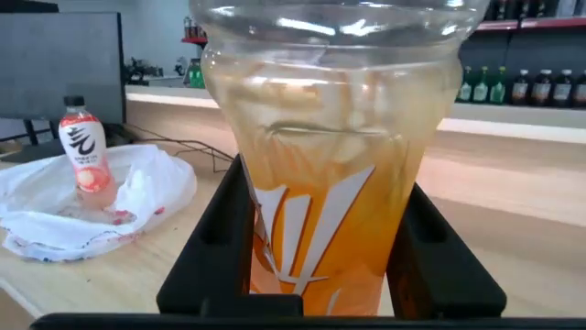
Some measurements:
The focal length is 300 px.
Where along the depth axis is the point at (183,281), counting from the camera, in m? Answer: 0.068 m
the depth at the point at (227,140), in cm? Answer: 78.3 cm
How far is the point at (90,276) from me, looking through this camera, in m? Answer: 0.387 m
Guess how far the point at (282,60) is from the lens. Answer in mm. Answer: 72 mm
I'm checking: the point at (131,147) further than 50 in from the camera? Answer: no
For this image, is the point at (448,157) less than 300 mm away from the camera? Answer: no
